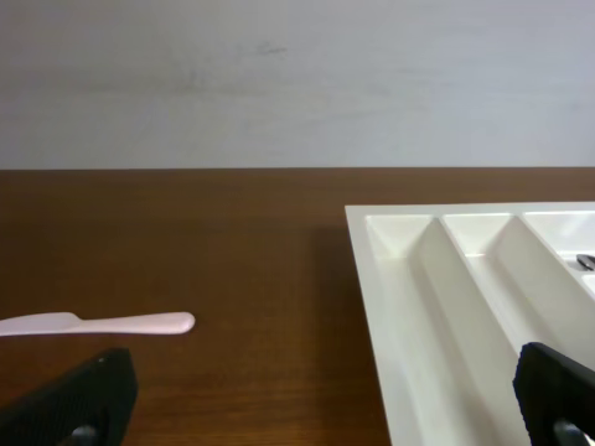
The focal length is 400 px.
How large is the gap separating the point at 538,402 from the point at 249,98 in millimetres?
540

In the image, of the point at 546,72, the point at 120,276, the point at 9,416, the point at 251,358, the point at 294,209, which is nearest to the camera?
the point at 9,416

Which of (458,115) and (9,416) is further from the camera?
(458,115)

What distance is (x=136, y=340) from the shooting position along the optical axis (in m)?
0.331

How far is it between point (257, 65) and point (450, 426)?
1.557 feet

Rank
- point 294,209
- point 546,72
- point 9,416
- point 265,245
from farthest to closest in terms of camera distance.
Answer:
1. point 546,72
2. point 294,209
3. point 265,245
4. point 9,416

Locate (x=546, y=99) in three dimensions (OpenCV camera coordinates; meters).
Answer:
(0.361, -0.179, 0.554)

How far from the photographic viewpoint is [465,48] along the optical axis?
1.727ft

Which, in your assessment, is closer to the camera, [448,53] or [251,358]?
[251,358]

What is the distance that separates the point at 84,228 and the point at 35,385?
0.710 feet

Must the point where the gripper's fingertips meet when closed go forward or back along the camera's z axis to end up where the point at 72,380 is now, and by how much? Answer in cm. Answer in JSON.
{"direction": "back", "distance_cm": 1.7}

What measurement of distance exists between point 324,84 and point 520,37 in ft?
0.891

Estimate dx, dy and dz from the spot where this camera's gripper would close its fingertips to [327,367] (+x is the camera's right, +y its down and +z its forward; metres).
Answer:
(0.017, 0.075, 0.207)

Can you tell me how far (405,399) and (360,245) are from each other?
0.152 metres

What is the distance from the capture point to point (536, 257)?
35.1 centimetres

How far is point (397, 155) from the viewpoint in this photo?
601 mm

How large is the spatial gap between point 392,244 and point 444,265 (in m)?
0.061

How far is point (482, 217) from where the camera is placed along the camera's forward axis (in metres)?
0.393

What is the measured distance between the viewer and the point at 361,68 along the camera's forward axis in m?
0.542

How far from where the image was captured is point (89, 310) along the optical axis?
0.362 metres

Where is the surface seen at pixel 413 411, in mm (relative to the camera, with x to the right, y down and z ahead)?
(63, 102, 212)

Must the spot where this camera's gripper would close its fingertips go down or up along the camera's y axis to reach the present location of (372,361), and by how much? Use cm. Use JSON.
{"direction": "down", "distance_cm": 7.1}

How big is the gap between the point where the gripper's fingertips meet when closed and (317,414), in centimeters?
20.0

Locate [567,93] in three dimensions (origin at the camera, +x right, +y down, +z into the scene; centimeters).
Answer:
(39.0, -18.8, 55.0)

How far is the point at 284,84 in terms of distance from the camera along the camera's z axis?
0.554 m

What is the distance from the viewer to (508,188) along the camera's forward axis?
21.33 inches

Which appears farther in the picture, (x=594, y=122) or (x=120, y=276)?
(x=594, y=122)
